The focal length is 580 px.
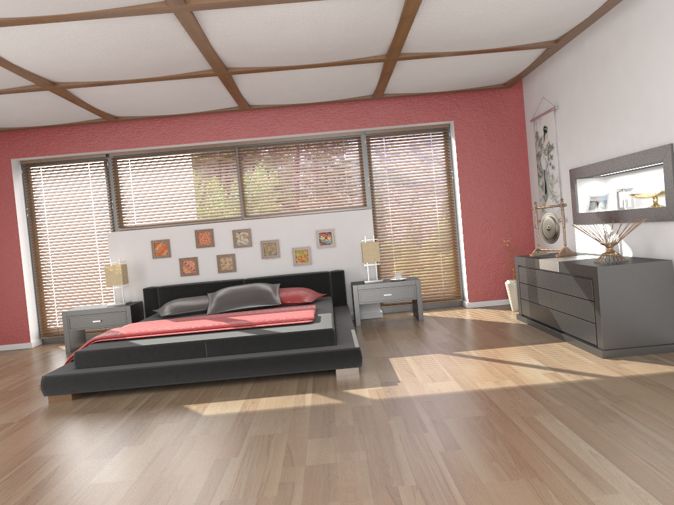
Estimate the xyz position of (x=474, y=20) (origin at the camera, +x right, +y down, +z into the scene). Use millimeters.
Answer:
(927, -1571, 3942)

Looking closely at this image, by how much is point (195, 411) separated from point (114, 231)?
151 inches

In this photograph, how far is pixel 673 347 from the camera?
385 centimetres

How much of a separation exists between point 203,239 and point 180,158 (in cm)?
104

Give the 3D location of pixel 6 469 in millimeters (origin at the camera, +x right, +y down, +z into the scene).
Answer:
(-1578, 1035, 2786)

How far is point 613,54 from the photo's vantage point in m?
4.49

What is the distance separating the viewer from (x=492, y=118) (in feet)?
21.3

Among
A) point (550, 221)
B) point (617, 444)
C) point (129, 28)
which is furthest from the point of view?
point (550, 221)

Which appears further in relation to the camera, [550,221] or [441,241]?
[441,241]

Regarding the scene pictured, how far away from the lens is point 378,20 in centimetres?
385

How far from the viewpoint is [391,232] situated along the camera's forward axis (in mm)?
6708

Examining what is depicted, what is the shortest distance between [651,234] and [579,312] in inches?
29.8

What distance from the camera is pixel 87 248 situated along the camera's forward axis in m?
6.64

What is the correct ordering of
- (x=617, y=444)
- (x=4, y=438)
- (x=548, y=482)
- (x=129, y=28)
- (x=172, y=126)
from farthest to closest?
(x=172, y=126) > (x=129, y=28) > (x=4, y=438) > (x=617, y=444) > (x=548, y=482)

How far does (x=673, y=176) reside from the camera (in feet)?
12.6

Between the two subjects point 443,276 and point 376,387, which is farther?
point 443,276

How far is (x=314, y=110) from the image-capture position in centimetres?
646

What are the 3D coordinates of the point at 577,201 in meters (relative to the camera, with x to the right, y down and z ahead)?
(2.20, -0.47, 5.33)

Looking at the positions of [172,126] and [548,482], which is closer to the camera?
[548,482]

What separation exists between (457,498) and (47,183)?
607 centimetres

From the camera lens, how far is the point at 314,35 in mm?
3949

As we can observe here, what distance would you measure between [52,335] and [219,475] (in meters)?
5.00

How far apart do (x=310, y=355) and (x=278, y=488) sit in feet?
5.57
